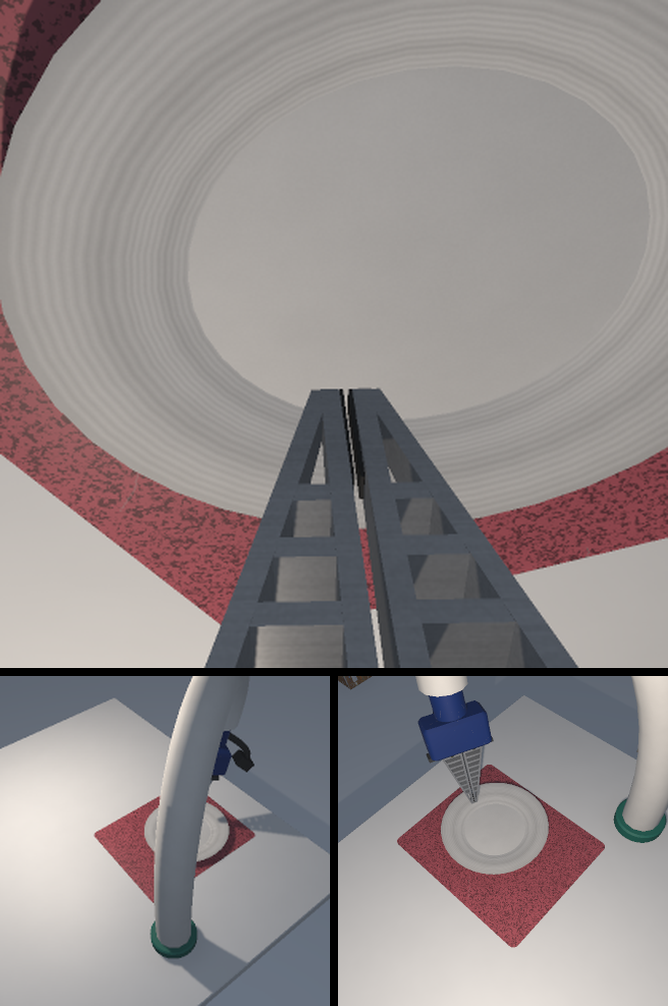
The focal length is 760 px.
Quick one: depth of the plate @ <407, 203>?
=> 17.5 centimetres
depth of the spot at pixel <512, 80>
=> 15.6 centimetres
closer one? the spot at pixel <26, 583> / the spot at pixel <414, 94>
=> the spot at pixel <414, 94>
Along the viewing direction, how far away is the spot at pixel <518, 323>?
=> 20.6 centimetres
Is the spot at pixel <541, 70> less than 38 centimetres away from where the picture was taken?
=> yes
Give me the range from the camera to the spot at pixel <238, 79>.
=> 14.3 centimetres
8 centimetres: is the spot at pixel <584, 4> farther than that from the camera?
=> yes
